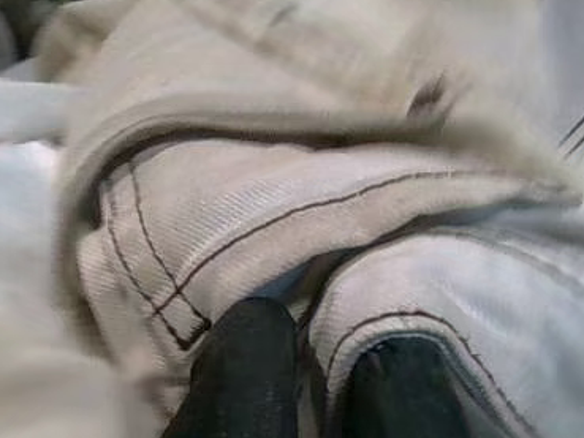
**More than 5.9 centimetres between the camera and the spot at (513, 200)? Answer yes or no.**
Yes

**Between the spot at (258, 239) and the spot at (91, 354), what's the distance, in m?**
Approximately 0.038 metres

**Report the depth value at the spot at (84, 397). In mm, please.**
Approximately 99 millimetres

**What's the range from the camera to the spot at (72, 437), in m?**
Approximately 0.090 metres

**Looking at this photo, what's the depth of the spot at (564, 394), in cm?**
Approximately 10.9 centimetres

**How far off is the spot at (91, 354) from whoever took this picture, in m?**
Approximately 0.109 metres

